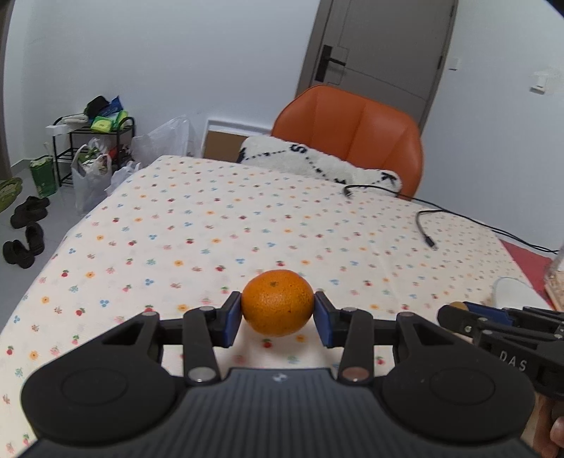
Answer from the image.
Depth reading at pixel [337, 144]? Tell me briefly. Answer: 79 centimeters.
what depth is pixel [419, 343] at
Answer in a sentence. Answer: I'd estimate 7 centimeters.
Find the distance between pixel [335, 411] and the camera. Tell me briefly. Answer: Estimated at 5 centimeters.
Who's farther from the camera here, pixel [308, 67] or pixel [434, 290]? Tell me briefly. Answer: Pixel [308, 67], I'd say.
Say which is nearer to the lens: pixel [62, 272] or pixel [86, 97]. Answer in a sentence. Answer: It looks like pixel [62, 272] is nearer.
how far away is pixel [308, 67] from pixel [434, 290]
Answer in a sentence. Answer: It's about 147 centimeters.
